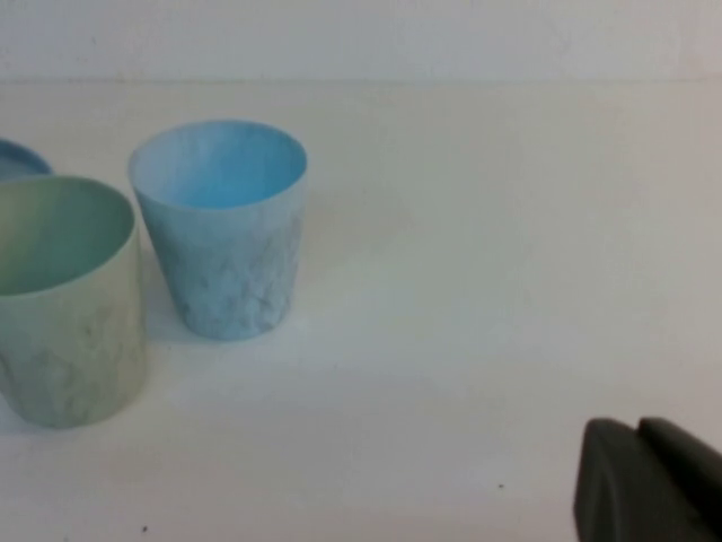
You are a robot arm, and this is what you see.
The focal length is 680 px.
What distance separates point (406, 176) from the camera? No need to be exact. 47 cm
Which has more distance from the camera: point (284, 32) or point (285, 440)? point (284, 32)
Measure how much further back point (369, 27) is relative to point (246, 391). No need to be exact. 23 cm
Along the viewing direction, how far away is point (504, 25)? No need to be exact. 55 cm
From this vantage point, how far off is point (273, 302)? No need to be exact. 34 cm
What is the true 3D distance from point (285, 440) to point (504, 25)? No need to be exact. 40 cm
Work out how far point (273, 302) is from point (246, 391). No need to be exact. 5 cm
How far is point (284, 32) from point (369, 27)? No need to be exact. 7 cm
